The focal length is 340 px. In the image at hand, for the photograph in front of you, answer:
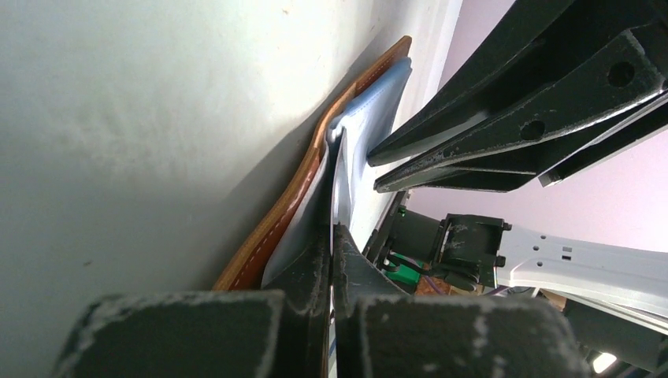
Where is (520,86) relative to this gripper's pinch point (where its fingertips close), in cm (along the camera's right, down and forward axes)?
(8.5, -6.5, 0.3)

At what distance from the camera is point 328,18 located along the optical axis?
0.11 m

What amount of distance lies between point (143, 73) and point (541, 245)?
0.43 metres

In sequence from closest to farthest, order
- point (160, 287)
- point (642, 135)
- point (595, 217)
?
point (160, 287)
point (642, 135)
point (595, 217)

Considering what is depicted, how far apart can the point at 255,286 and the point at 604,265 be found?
0.39 m

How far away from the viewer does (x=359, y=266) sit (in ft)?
0.31

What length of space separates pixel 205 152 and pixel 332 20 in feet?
0.21

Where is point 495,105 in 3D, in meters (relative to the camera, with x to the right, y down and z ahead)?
(0.076, -0.041, 0.161)

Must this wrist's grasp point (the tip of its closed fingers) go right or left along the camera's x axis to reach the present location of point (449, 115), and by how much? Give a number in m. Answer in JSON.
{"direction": "right", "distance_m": 0.056}

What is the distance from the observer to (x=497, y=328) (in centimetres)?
3.1

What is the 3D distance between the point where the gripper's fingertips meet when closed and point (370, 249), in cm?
24.8

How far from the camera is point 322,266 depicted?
0.315 ft

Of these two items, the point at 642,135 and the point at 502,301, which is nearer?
the point at 502,301

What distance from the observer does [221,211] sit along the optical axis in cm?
8.5

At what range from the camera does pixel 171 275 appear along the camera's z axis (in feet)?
0.24

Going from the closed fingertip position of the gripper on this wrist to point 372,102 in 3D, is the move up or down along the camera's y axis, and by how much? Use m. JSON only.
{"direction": "up", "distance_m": 0.057}

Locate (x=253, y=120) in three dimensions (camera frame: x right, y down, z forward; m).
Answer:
(-0.021, -0.018, 0.084)

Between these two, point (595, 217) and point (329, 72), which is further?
point (595, 217)

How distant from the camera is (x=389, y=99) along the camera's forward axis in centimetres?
17.5

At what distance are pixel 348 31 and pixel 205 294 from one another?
0.12m

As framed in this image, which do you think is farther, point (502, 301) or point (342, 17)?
point (342, 17)

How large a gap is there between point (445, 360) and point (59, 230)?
0.05 metres

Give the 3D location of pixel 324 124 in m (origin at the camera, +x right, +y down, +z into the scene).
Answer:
(-0.004, -0.024, 0.123)

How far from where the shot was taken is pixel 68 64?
4.2 centimetres

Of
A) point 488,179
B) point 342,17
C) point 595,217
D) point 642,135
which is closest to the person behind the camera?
point 342,17

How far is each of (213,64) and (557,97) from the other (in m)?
0.12

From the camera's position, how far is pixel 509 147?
13.9 cm
